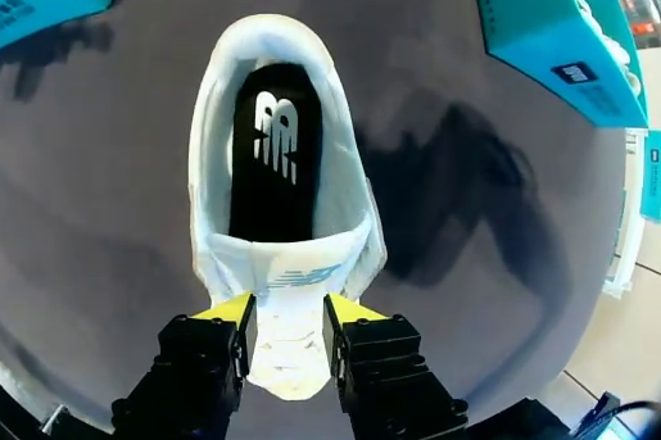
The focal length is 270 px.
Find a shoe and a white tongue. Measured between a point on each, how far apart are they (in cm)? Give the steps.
Shoe: pixel (286, 226), depth ≈ 18.5 cm
White tongue: pixel (286, 366), depth ≈ 14.2 cm
Gap across the image ≈ 8.4 cm
Depth gap = 18.5 - 14.2 = 4.3 cm
Straight-line distance = √(gap across the image² + depth gap²) = √(8.4² + 4.3²) = 9.4 cm
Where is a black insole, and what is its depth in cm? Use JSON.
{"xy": [277, 116], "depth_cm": 16.9}
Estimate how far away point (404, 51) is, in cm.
20.8
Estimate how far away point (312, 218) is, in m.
0.182
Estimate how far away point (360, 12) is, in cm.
20.1
